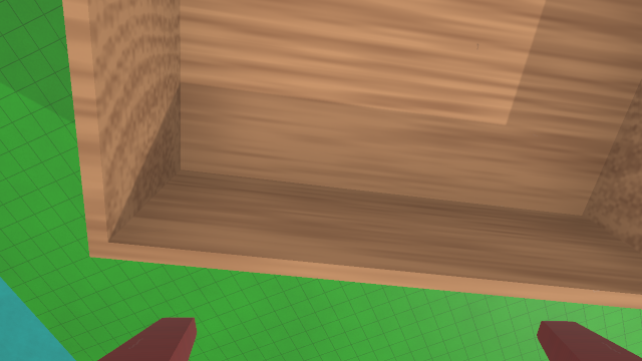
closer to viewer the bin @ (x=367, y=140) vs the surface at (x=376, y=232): The surface at (x=376, y=232)
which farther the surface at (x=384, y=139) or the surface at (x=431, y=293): The surface at (x=431, y=293)
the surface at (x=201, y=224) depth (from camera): 140 millimetres
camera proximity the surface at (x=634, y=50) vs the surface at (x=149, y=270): The surface at (x=634, y=50)
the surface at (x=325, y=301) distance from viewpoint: 225 millimetres
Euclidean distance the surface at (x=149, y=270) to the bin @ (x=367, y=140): 147 millimetres
